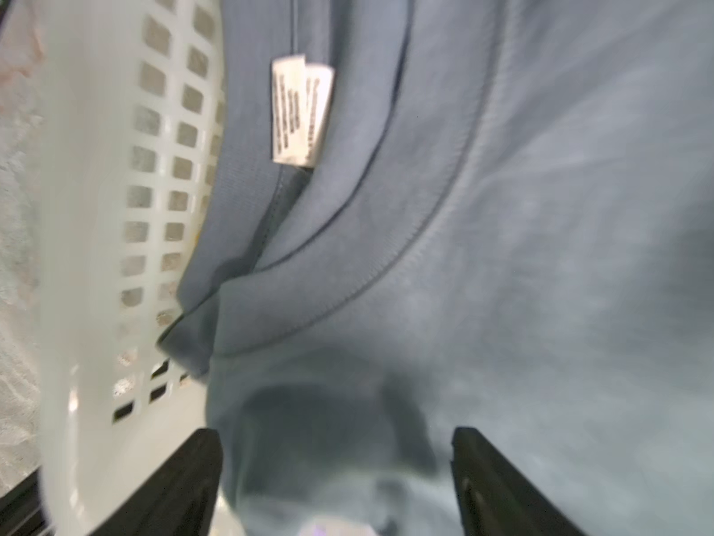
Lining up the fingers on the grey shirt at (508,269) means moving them 5.3 cm right and 4.7 cm up.
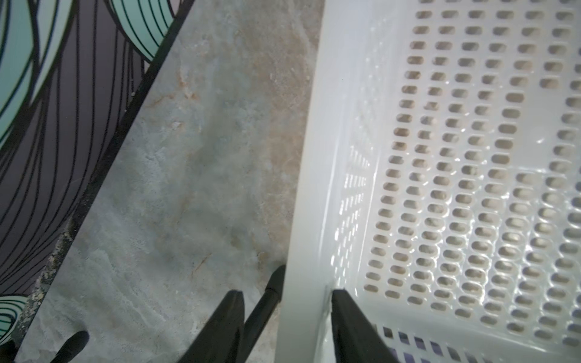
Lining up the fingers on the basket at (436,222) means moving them 10.4 cm right and 0.1 cm up.
